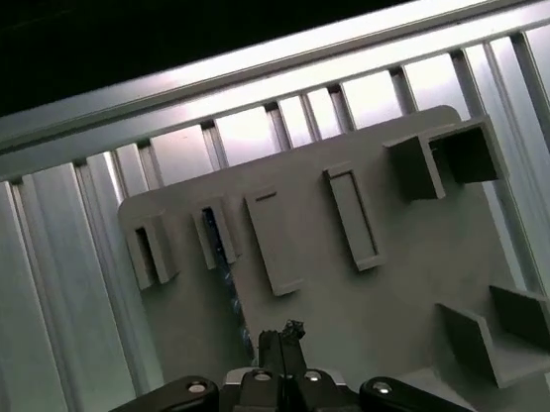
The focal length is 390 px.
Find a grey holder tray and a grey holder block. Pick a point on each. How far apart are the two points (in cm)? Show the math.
Grey holder tray: at (353, 233), depth ≈ 21.6 cm
Grey holder block: at (461, 152), depth ≈ 21.5 cm
Offset in the image plane ≈ 7.4 cm
Depth offset = 21.6 - 21.5 = 0.1 cm
Straight-line distance = sqrt(offset in the image plane^2 + depth offset^2) = sqrt(7.4^2 + 0.1^2) = 7.4 cm
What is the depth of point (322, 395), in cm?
10.2
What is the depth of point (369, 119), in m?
0.23
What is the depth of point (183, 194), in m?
0.23
